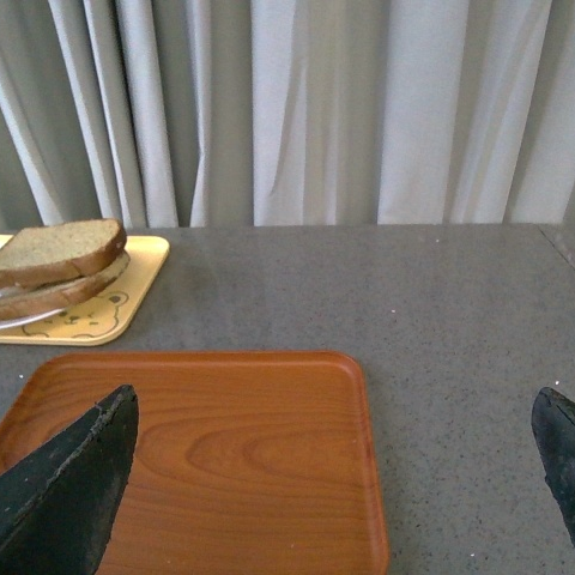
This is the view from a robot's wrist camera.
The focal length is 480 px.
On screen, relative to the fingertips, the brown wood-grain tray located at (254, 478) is lower.
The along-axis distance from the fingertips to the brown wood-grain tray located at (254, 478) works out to 16 cm.
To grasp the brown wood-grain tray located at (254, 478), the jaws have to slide left.
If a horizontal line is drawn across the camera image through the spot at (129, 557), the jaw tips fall above it.
